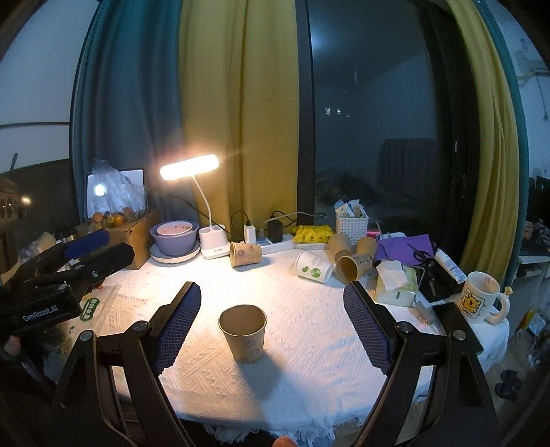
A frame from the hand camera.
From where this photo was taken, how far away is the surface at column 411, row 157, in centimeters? 83.7cm
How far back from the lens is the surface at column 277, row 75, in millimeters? 511mm
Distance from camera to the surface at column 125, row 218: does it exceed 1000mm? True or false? false
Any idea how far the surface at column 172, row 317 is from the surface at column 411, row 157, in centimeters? 111.3cm
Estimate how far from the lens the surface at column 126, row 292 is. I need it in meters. 0.431m
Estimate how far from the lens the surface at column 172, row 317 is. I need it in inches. 3.1in
